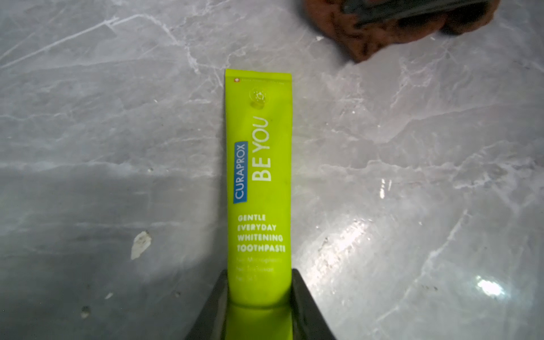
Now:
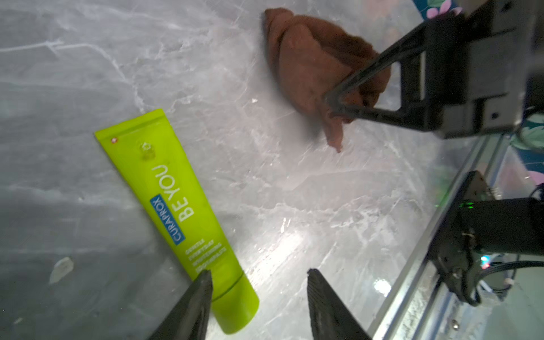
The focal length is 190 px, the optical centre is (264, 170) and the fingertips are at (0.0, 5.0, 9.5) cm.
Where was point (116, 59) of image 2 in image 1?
[166, 23]
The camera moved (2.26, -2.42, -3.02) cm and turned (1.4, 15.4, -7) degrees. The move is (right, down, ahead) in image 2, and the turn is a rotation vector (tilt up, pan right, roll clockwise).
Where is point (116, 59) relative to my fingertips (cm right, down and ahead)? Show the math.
In image 1: (166, 23)
Lens distortion: small
Corrected for the turn = (166, 23) rotated by (-1.4, -15.4, 7) degrees = (116, -12)
Shift in y = -12 - 59 = -71 px
Pixels from centre = -12 - 170 = -182 px
Depth = (focal length * move down - pixels from centre * move ahead) / shift = (190 * (-2.42) - (-182) * (-3.02)) / (-71) = (-459.8 - 549.64) / (-71) = -1009.44 / (-71) = 14.2 cm
Right of the camera ≈ -11.1 cm
Down from the camera ≈ -7.8 cm
Offset = (right, down, depth) - fingertips = (-11.1, -7.8, 14.2) - (0.0, 5.0, 9.5) = (-11.1, -12.8, 4.7) cm
Between the fingers? no
